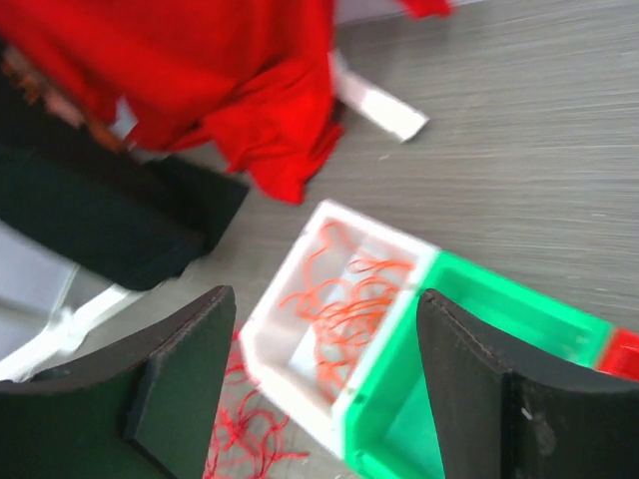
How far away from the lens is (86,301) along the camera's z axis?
63.0 centimetres

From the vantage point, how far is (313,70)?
1.481 ft

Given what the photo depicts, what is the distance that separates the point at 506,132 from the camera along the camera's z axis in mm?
417

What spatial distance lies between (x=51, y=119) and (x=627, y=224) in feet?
1.692

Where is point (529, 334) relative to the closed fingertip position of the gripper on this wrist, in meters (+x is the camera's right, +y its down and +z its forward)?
(0.166, 0.056, 0.186)

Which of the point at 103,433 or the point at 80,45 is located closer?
the point at 103,433

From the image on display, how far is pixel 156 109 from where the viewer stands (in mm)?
571

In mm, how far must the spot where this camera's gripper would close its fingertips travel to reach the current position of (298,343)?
296

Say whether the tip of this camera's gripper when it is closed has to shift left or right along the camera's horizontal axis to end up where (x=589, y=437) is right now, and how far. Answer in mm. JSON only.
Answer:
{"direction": "right", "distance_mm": 32}

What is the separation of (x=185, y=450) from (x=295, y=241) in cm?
39.1

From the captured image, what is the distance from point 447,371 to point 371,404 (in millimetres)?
219

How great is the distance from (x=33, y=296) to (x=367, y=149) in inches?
23.72

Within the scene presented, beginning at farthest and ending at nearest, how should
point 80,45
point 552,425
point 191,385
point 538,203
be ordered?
point 80,45 → point 538,203 → point 191,385 → point 552,425

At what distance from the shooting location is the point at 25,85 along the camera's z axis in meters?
0.444

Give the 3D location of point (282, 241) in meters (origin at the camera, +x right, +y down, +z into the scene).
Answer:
(-0.042, 0.003, 0.499)

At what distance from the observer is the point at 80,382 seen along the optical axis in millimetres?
67

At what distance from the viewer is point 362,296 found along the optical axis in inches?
16.40

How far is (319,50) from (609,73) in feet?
0.888

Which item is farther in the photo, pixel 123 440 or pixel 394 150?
pixel 394 150

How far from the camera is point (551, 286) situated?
0.345 m

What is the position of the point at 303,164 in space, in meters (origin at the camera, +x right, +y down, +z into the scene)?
(-0.019, -0.089, 0.511)

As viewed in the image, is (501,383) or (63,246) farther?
(63,246)

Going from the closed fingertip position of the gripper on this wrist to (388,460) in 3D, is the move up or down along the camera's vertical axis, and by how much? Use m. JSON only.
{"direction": "down", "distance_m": 0.149}

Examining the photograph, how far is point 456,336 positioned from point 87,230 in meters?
0.326

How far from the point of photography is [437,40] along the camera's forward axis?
19.87 inches

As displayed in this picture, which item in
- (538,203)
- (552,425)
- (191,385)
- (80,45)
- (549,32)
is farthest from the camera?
(80,45)

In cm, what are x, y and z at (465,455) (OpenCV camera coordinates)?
(3.4, 5.0, 9.8)
